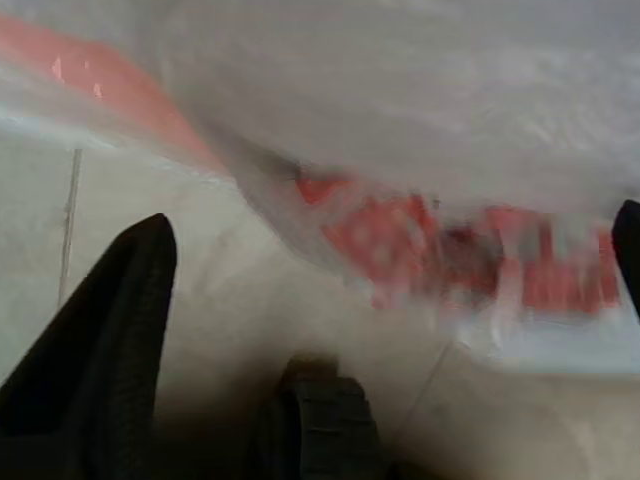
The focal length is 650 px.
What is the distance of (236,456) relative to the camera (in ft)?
1.85

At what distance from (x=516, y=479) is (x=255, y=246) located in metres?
0.40

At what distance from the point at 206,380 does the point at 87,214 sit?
0.17m

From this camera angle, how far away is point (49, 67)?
1.263ft

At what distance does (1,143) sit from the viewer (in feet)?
1.32

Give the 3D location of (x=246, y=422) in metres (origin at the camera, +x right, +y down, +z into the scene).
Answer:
(-0.066, 0.160, 0.565)

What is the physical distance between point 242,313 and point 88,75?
20.4 centimetres

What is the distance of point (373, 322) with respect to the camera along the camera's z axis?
0.52 metres

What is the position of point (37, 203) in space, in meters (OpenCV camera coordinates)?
(-0.186, -0.024, 0.428)

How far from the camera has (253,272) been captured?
47.9cm

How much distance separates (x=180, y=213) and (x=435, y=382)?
28.0 centimetres

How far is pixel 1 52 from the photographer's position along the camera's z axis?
0.38 meters

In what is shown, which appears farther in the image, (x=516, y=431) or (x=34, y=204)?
(x=516, y=431)

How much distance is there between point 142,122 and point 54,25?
71 millimetres

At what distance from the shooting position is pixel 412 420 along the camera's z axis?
1.960ft

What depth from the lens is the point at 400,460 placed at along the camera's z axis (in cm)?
61.5

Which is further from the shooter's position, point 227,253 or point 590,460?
point 590,460

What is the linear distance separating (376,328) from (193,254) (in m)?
0.16

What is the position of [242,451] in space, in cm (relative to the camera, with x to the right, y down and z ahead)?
(-7.2, 19.2, 58.3)

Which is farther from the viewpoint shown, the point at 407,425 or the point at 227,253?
the point at 407,425

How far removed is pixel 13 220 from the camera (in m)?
0.43
